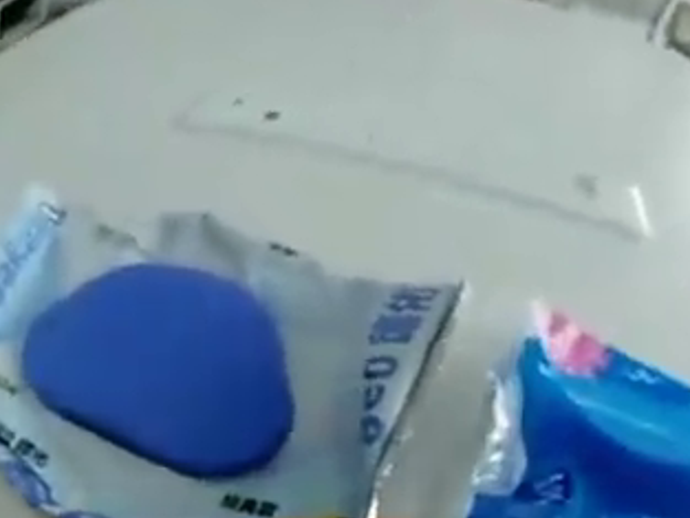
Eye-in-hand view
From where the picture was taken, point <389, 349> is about 13.5 cm away.
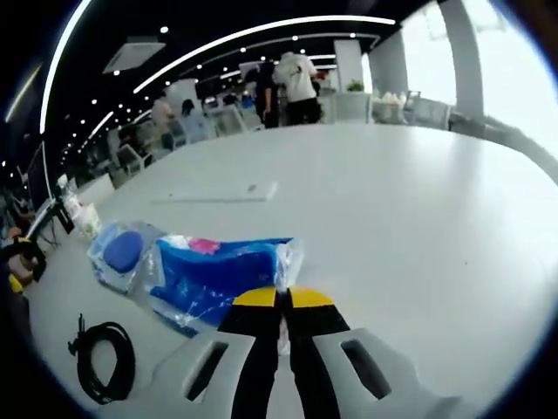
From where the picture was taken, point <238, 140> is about 71.8 cm away.
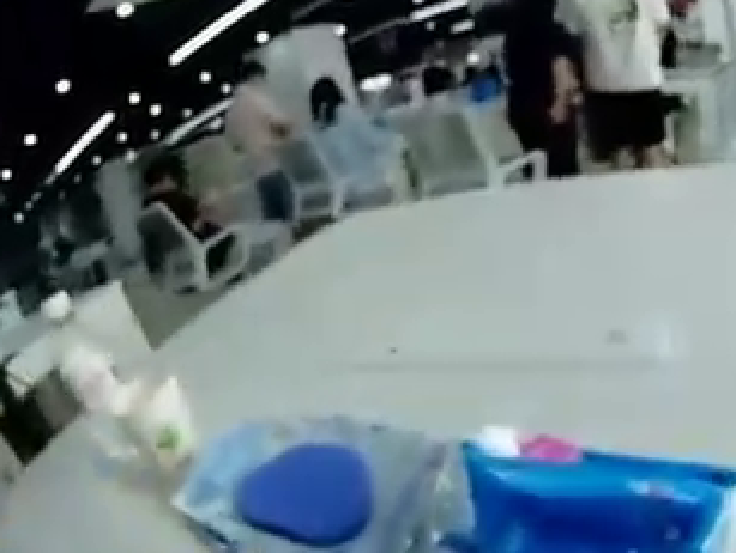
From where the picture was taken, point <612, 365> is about 31.5 cm away.
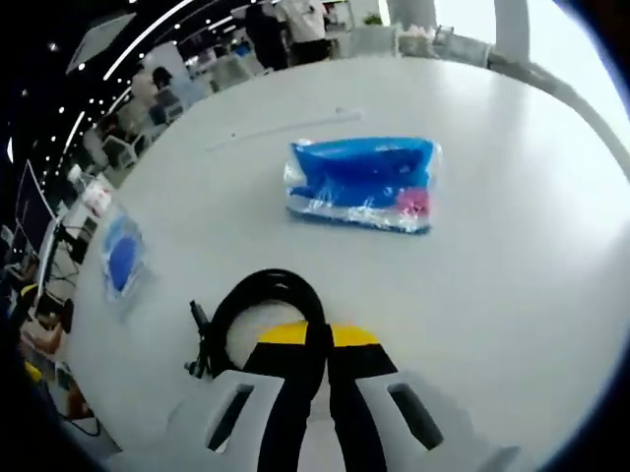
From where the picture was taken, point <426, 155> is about 14.6 cm away.
